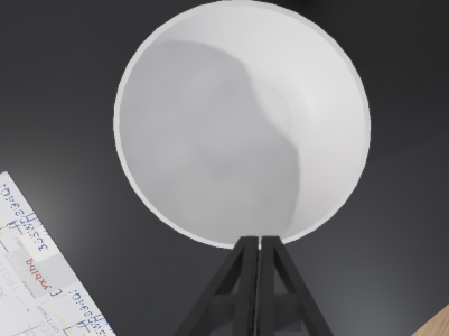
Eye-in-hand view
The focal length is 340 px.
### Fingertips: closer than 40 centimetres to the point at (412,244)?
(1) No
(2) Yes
2

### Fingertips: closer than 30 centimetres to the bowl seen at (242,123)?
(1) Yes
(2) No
1

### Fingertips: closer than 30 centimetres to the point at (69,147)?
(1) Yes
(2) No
1

